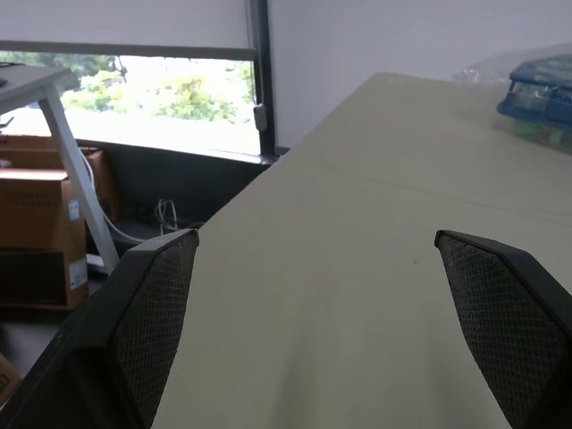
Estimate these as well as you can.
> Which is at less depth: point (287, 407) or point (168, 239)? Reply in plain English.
Of point (168, 239) and point (287, 407), the one nearer the lens is point (168, 239).
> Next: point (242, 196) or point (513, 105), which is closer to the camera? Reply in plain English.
Between point (242, 196) and point (513, 105), the one more in the foreground is point (242, 196).
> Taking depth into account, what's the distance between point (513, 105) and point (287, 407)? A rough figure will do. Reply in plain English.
The segment joining point (513, 105) and point (287, 407) has a length of 47 cm.
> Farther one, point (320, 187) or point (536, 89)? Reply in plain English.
Between point (320, 187) and point (536, 89), the object deeper in the scene is point (536, 89).
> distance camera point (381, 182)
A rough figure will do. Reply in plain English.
From the viewpoint of this photo, point (381, 182) is 35 cm away.
